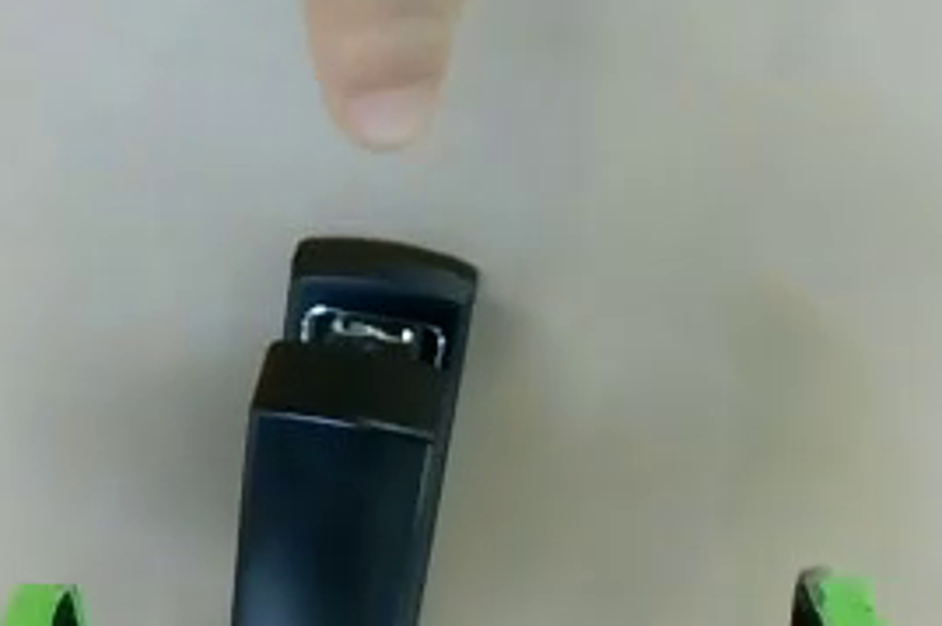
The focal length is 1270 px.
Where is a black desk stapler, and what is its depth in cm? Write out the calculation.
Position in the image: (351, 410)
Edge pixels: (238, 543), (424, 575)
Apparent size = √((424 - 238)² + (575 - 543)²) = 189 px
Physical size ≈ 2.8 cm
Depth = focal length · physical size / apparent size = 1270 · 2.8 / 189 = 18.8 cm
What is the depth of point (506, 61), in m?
0.217
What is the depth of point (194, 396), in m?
0.235
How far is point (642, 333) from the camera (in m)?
0.227
